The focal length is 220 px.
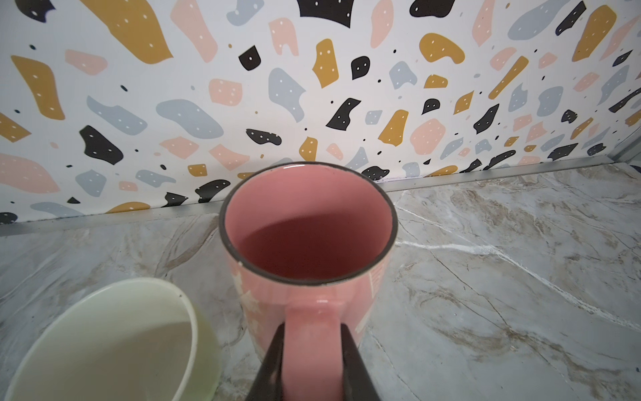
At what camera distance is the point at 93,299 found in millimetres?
131

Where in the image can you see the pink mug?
[308, 221]

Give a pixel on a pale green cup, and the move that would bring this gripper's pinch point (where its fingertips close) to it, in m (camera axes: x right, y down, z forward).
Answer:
[103,340], offset (-0.133, 0.025, 0.048)

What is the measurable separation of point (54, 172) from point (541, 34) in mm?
567

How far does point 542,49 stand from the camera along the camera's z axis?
277mm

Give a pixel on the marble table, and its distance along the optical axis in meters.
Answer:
(503, 261), 0.292 meters

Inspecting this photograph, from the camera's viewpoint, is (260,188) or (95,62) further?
(95,62)

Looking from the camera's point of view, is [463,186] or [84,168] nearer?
[84,168]

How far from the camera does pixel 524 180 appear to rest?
389mm

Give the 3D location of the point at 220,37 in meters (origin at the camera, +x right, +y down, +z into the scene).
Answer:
(-0.083, -0.141, 0.195)

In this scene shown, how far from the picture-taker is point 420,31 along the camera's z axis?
0.23m

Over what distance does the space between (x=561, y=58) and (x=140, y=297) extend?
1.678ft

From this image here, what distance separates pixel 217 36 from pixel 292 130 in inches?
4.42

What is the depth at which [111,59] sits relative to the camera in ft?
0.62

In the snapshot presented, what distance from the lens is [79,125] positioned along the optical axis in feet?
0.72

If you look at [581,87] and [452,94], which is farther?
[581,87]

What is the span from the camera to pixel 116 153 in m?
0.25

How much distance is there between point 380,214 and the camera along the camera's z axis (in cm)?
12.3

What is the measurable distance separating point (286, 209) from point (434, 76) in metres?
0.25

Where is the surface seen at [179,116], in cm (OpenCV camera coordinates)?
(-14.3, -9.2, 23.5)
